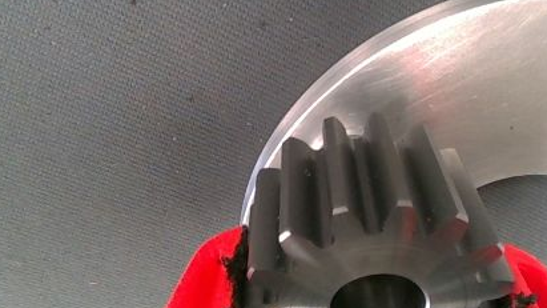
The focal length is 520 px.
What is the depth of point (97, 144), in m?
0.111
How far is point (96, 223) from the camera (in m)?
0.123
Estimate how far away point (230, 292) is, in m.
0.078
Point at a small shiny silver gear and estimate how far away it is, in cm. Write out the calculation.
Position in the image: (375, 266)
Edges: (249, 254), (502, 254)
Size in the image = 502 - 249 = 253 px
Real size ≈ 3.6 cm
Distance from the camera = focal length × real size / size in the image = 520 × 3.6 / 253 = 7.4 cm
